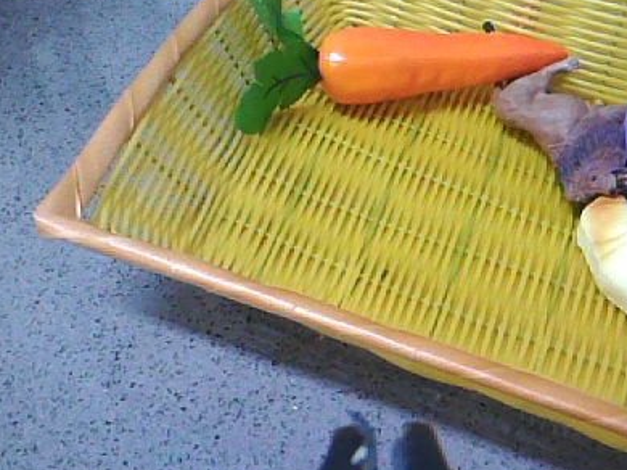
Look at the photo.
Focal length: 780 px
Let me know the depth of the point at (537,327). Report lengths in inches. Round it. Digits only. 14
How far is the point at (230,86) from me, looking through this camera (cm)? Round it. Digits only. 41
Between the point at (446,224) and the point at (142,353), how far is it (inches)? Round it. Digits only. 6
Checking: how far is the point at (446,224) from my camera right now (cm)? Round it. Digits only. 39
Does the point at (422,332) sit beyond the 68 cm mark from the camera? No.
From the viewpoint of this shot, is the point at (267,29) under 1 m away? Yes.
